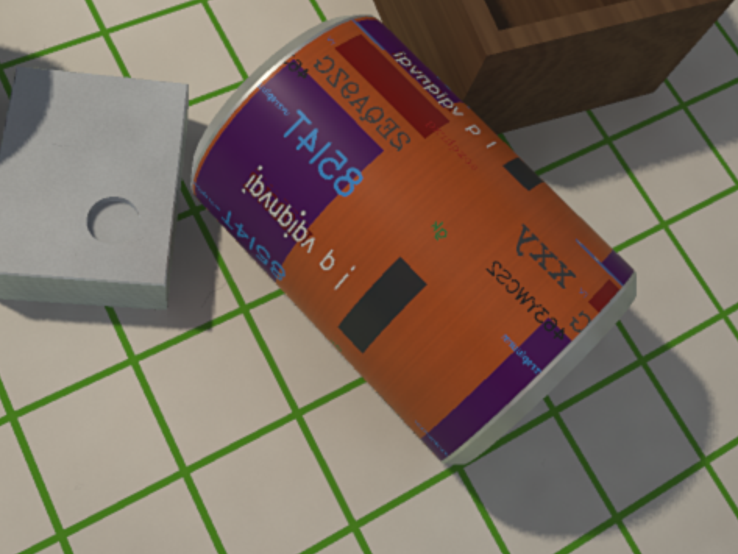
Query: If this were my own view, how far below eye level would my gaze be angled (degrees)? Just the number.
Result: 69
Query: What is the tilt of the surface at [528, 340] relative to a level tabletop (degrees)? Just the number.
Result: 19
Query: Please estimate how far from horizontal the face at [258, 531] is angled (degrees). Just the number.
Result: 0
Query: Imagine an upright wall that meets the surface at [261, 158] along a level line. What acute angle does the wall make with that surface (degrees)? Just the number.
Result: 44
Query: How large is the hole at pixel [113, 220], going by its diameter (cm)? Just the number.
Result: 1.5
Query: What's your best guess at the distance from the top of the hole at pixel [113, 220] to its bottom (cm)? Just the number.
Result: 0.3
